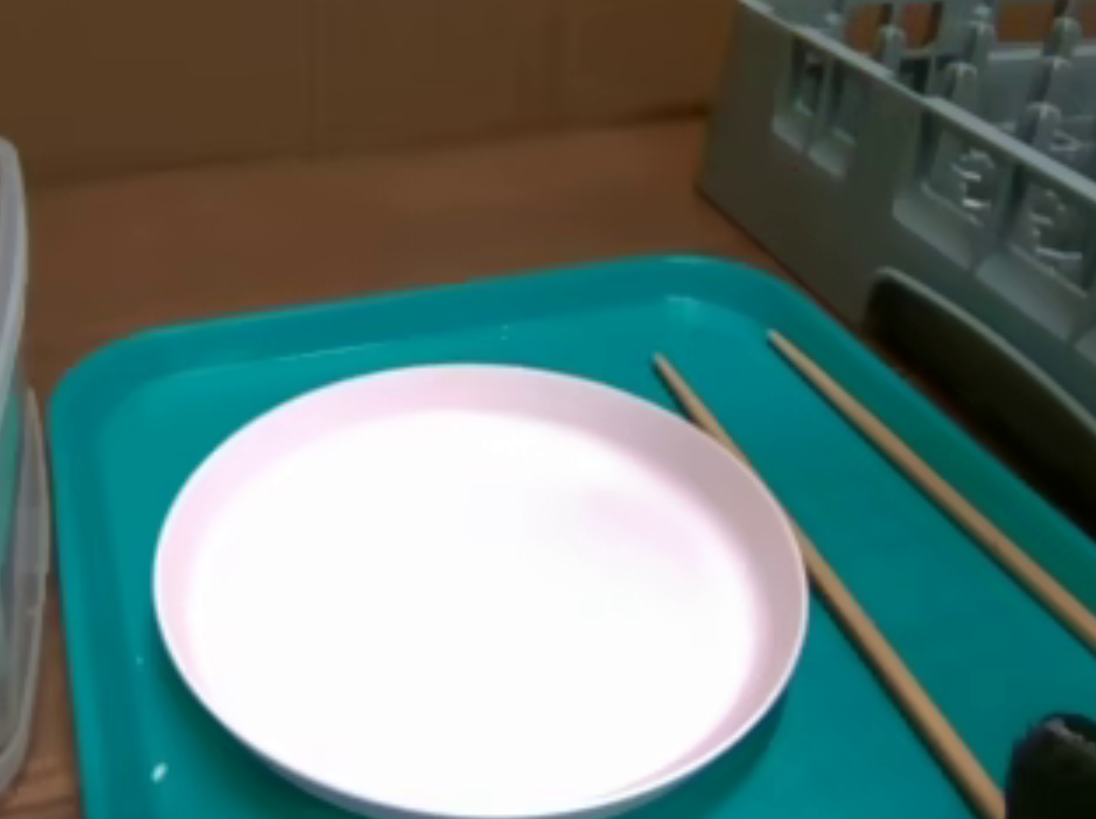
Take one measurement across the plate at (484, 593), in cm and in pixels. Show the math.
Actual span ≈ 18.4 cm
Edges: (155, 598), (807, 598)
Span in the image = 807 - 155 = 652 px
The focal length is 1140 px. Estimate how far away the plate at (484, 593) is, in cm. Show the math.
Depth = focal length * actual span / span in the image = 1140 * 18.4 / 652 = 32.2 cm
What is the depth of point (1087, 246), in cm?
38.5
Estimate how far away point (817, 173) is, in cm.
50.9
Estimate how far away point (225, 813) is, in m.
0.28
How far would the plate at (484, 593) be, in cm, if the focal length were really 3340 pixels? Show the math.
Depth = focal length * actual span / span in the image = 3340 * 18.4 / 652 = 94.3 cm
